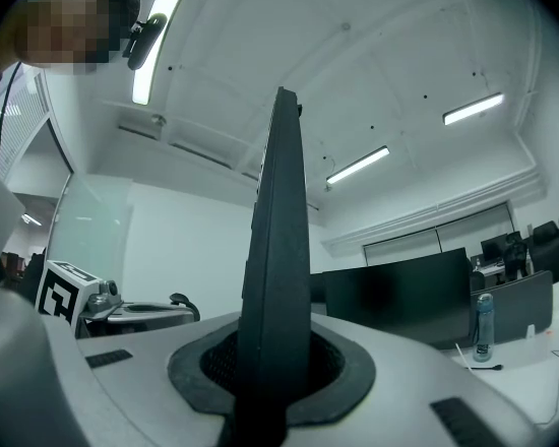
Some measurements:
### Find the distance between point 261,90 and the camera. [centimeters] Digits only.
180.5

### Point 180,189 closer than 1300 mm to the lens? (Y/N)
N

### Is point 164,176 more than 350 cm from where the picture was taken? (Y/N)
N

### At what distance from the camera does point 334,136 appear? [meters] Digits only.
2.525

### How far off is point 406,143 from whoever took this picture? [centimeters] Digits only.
224.5

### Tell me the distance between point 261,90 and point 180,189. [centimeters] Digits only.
200.0

